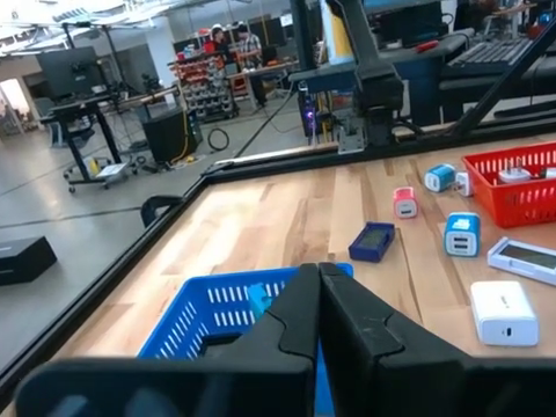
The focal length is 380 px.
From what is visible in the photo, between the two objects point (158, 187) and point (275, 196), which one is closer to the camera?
point (275, 196)

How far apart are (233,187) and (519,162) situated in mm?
484

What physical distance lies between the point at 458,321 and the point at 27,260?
2839 mm

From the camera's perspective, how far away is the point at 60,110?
3.421m

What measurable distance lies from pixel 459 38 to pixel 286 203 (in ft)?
2.700

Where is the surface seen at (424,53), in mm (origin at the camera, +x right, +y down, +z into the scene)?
(362, -381, 918)

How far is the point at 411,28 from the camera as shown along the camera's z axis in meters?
1.144

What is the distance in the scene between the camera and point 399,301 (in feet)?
1.127

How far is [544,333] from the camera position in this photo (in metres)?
0.276

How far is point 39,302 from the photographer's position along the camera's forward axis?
2.170m

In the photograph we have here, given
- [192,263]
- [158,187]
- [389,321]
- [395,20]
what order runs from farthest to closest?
[158,187] → [395,20] → [192,263] → [389,321]

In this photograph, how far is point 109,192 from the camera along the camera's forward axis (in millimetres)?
3907

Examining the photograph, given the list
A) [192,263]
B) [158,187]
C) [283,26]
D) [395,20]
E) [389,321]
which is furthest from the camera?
[283,26]

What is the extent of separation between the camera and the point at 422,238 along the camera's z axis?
1.410ft

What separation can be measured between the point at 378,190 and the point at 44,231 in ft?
11.415

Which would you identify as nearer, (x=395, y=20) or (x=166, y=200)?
(x=166, y=200)

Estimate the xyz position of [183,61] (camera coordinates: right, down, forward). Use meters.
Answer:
(-1.189, -1.846, 4.746)

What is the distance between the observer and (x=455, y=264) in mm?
372

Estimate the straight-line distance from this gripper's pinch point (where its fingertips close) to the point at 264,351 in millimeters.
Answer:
53

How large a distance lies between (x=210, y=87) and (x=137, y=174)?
151.0cm

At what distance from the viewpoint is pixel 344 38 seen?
1.034m

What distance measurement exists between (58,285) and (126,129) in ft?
10.116

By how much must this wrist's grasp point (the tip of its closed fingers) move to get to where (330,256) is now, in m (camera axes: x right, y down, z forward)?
(0.050, 0.036, 0.329)

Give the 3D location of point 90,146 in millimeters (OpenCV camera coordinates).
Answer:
(-2468, -816, 4968)

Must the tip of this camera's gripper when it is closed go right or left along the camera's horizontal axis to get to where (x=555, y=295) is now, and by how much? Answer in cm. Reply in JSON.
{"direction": "right", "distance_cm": 21.9}

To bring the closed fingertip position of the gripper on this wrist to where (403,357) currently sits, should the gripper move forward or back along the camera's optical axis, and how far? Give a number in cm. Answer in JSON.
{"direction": "back", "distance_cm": 5.3}
